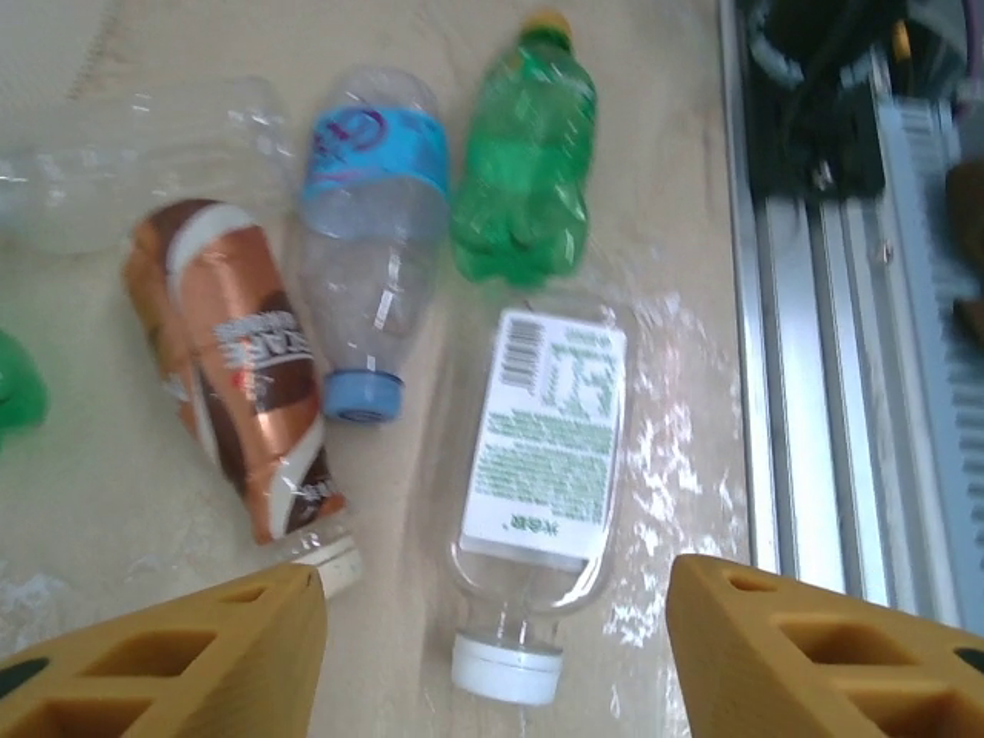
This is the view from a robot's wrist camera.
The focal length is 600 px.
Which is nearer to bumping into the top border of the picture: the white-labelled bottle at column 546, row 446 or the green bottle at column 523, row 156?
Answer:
the green bottle
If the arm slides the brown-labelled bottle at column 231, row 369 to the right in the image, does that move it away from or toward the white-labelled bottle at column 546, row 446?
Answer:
toward
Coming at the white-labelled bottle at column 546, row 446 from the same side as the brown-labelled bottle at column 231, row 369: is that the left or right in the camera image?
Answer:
left
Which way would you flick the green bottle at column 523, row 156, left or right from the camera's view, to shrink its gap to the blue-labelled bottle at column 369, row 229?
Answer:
left
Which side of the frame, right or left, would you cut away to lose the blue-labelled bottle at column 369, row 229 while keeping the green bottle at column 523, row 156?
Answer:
left
